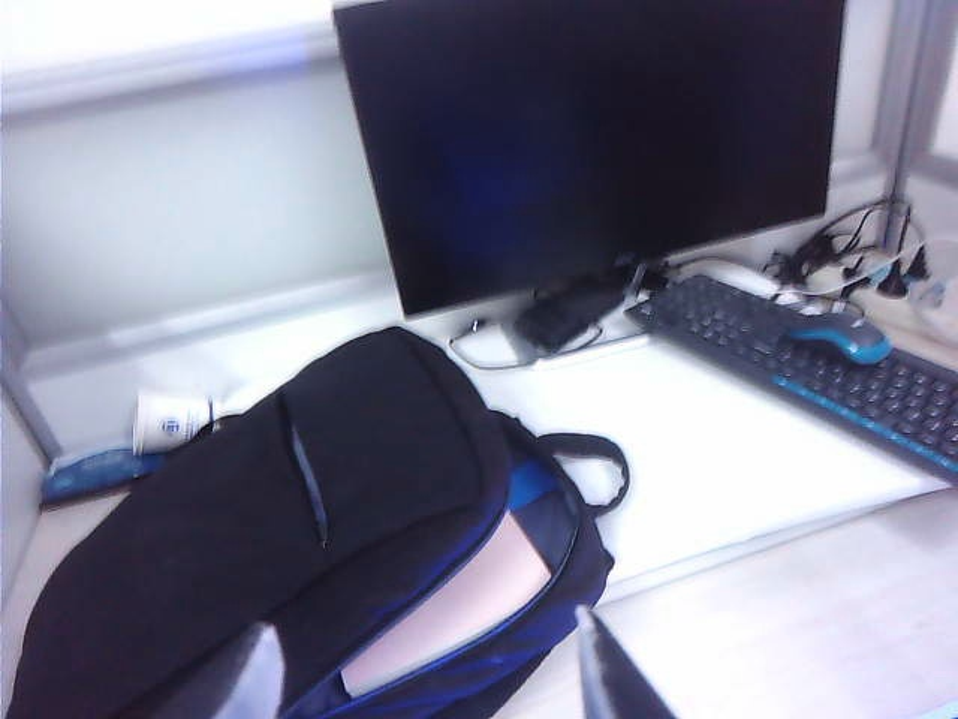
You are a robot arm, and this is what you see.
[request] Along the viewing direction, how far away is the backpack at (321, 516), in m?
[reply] 0.483 m
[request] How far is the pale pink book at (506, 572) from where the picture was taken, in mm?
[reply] 509 mm
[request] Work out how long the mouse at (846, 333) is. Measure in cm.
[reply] 9.9 cm
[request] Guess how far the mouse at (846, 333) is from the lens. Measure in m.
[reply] 0.682 m
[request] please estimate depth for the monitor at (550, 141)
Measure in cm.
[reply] 72.0 cm
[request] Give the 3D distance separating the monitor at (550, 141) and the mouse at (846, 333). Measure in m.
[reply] 0.359 m
